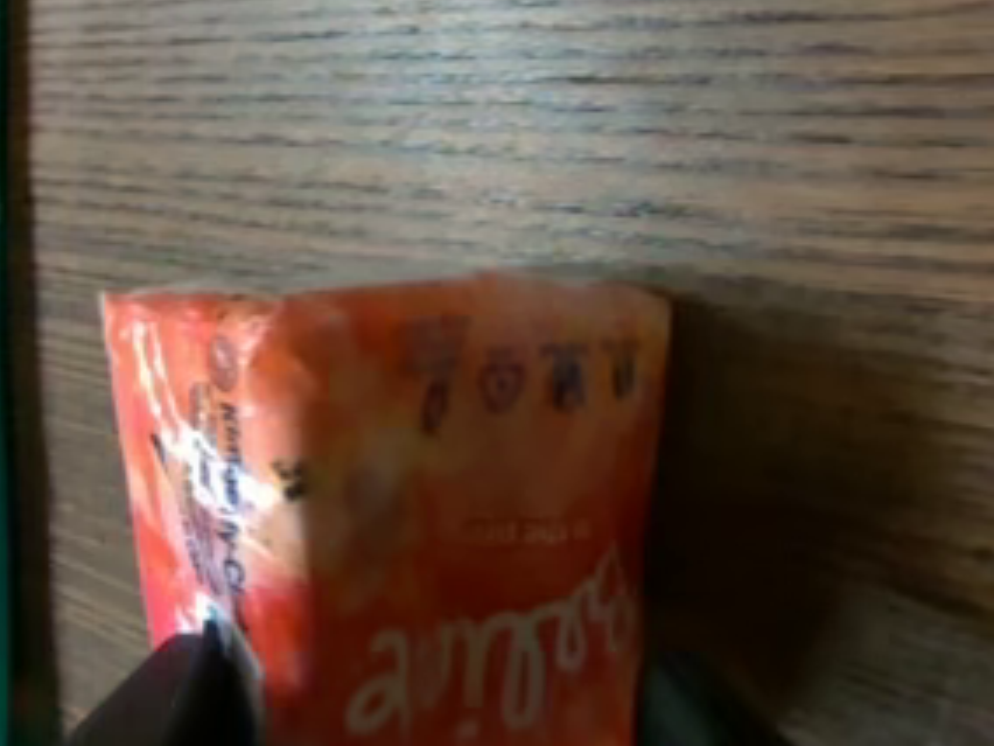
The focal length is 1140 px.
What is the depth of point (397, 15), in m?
0.137
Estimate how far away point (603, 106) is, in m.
0.121
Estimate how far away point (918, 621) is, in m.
0.104
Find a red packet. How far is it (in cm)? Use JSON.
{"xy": [390, 436], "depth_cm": 8.1}
